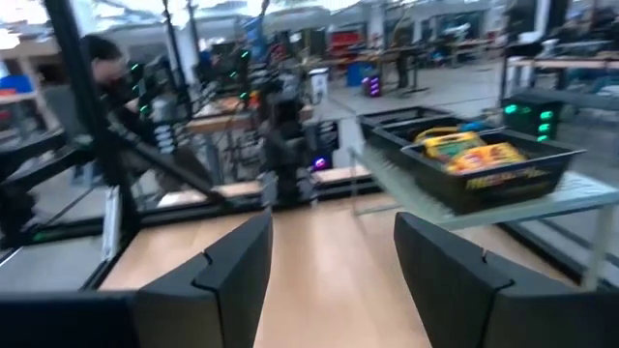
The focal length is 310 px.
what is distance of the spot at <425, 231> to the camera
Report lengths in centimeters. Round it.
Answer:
9 centimeters.
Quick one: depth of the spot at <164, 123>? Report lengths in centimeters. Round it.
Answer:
Approximately 205 centimeters.
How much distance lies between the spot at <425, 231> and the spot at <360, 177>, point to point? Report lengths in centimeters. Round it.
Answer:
Estimated: 73 centimeters.
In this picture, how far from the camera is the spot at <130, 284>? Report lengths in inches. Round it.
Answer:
Looks like 21 inches.
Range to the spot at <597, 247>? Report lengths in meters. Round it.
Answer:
0.38 meters.
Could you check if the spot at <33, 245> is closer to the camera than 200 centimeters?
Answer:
Yes
